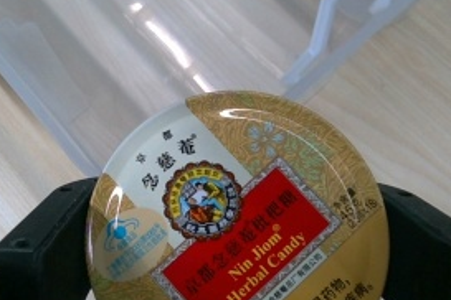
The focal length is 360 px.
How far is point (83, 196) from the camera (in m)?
0.083
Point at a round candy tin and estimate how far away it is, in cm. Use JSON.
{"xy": [238, 243], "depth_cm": 7.1}
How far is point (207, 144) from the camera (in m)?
0.073
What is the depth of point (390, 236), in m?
0.078
